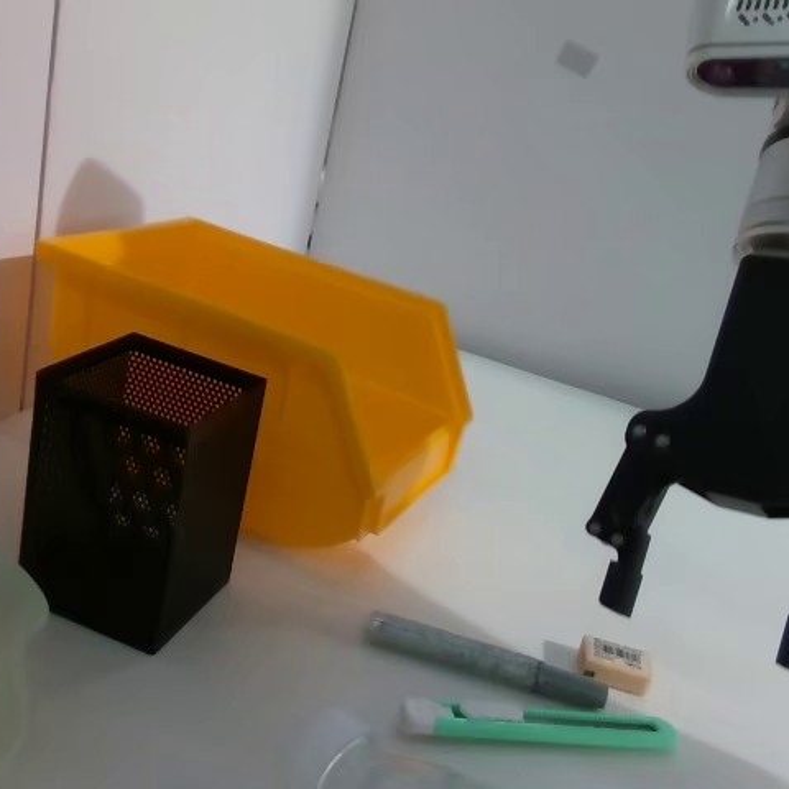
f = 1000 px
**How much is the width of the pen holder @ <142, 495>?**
9.8 cm

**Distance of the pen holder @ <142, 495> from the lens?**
40.4 cm

